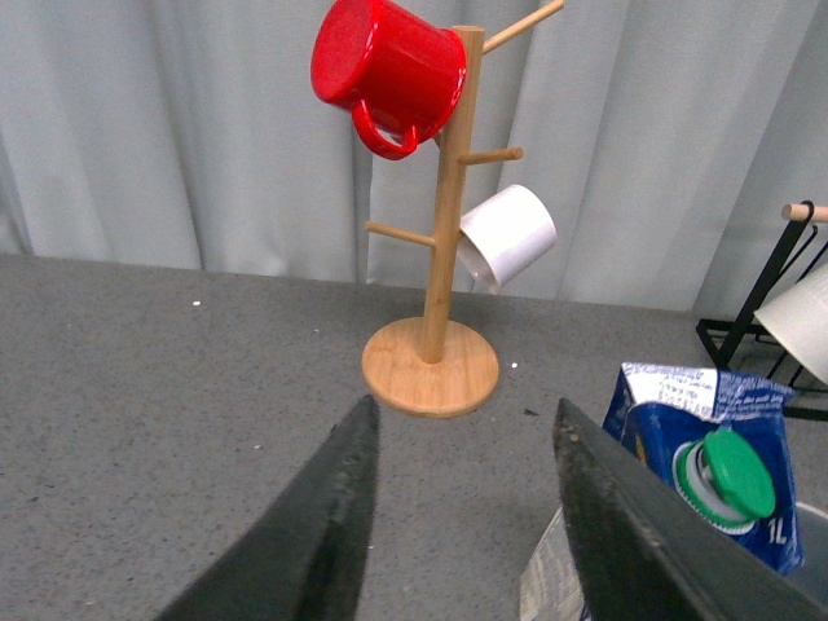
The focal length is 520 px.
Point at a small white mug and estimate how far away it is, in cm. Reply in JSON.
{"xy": [510, 236], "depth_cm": 40.1}
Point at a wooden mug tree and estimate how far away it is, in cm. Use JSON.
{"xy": [440, 259], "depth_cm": 41.2}
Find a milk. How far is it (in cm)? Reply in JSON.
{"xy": [725, 454], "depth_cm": 17.0}
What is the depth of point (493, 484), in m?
0.39
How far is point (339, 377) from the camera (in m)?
0.47
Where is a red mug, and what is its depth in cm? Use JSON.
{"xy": [390, 65], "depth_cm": 28.3}
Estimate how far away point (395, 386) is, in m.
0.46
